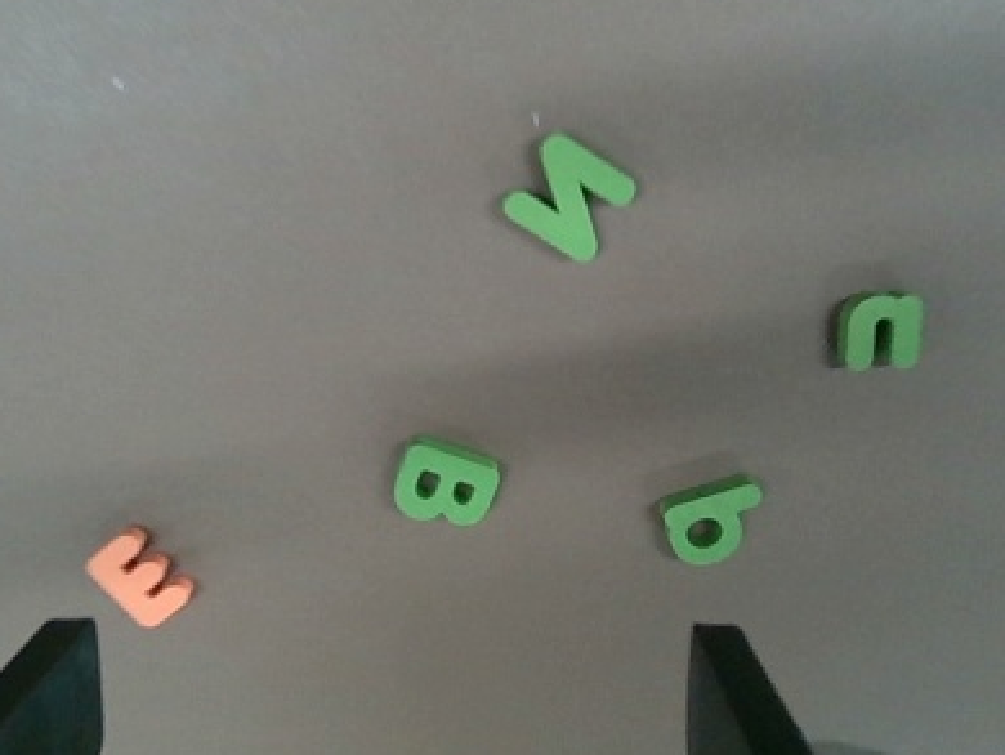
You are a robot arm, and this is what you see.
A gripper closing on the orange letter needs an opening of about 23 millimeters.
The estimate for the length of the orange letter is 33 millimeters.
